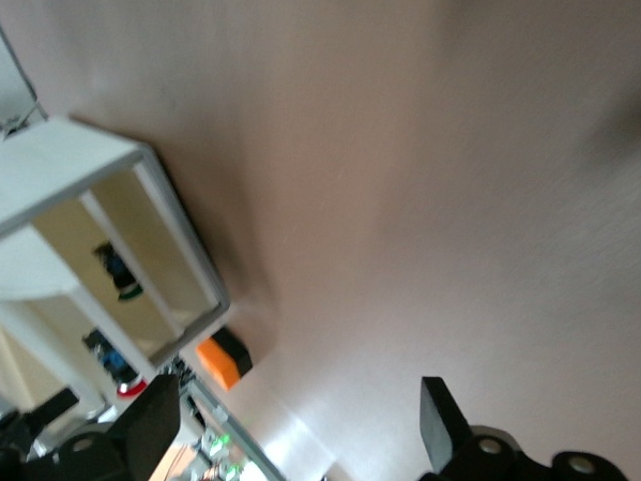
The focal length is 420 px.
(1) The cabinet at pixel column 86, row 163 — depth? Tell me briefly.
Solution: About 46.5cm from the camera.
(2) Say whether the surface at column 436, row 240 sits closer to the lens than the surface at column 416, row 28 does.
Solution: Nope
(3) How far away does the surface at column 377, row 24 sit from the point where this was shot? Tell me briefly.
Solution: 19.0cm.
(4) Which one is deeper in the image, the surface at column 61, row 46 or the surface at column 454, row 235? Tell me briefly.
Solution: The surface at column 61, row 46, by depth.
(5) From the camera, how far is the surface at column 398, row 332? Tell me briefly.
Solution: Roughly 33.4cm from the viewpoint.
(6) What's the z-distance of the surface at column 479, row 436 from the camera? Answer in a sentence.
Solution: That's 10.8cm.
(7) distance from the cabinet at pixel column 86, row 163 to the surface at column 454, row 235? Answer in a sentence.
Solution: The distance is about 41.9cm.
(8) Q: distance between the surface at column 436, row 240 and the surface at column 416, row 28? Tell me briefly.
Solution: Best guess: 11.6cm.
